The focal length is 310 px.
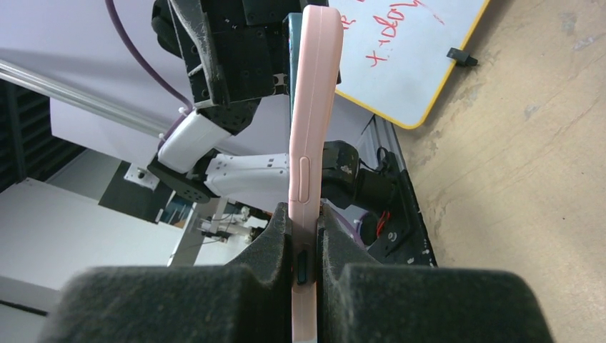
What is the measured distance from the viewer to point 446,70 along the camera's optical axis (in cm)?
44.8

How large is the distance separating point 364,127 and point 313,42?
0.699 m

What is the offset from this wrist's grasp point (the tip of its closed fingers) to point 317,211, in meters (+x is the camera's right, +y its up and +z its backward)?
(0.005, 0.003, 0.036)

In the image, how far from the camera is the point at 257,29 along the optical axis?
0.227 m

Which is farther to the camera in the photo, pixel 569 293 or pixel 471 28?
pixel 471 28

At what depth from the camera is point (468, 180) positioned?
0.364 m

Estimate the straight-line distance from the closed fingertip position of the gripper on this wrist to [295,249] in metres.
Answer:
0.062

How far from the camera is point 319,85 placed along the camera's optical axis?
0.320 ft

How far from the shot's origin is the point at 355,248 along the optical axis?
0.293ft

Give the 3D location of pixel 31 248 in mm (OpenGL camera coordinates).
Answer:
(-2448, -632, -2709)

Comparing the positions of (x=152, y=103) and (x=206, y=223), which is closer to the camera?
(x=152, y=103)

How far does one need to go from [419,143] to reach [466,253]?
0.739 feet

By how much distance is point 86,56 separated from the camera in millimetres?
710

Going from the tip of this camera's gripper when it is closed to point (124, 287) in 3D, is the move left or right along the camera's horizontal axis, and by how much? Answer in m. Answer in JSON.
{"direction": "left", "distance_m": 0.018}

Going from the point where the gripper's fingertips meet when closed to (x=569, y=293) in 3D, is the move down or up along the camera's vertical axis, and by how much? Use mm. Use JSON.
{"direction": "down", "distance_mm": 69}

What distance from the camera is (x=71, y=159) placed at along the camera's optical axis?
337.5 centimetres

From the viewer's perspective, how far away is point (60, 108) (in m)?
0.978

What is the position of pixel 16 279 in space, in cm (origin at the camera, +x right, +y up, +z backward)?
(-245.7, -86.6, -258.3)

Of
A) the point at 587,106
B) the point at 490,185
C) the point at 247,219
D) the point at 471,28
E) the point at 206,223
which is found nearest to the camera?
the point at 587,106

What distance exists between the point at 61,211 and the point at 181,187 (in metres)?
3.232

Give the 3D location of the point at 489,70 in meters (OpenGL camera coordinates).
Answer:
(0.235, 0.138, -0.399)

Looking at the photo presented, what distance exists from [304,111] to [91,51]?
822mm

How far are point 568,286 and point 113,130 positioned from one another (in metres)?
1.170

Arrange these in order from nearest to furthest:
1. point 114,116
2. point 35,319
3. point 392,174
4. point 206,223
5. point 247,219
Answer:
point 392,174
point 114,116
point 206,223
point 247,219
point 35,319

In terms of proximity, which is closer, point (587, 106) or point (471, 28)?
point (587, 106)

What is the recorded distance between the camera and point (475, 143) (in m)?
0.374

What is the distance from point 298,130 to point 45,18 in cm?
86.2
